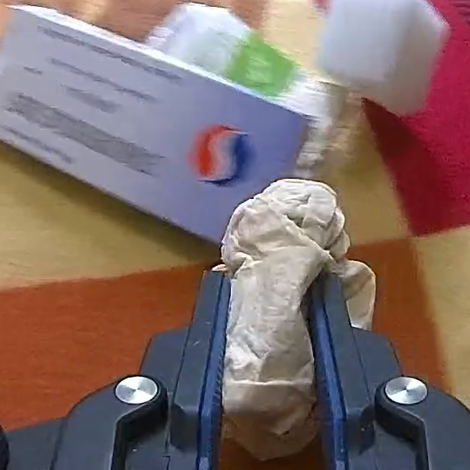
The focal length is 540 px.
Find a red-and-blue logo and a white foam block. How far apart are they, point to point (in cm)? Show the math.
Red-and-blue logo: at (221, 154), depth ≈ 15.0 cm
White foam block: at (384, 51), depth ≈ 16.6 cm
Gap in the image plane ≈ 6.0 cm
Depth gap = 16.6 − 15.0 = 1.6 cm
Distance = √(gap in the image plane² + depth gap²) = √(6.0² + 1.6²) = 6.2 cm
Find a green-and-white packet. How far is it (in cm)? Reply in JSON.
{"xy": [249, 60], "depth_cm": 19.0}
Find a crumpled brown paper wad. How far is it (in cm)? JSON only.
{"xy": [284, 291], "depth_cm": 10.7}
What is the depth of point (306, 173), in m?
0.171
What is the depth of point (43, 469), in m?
0.064
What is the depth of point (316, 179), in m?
0.178
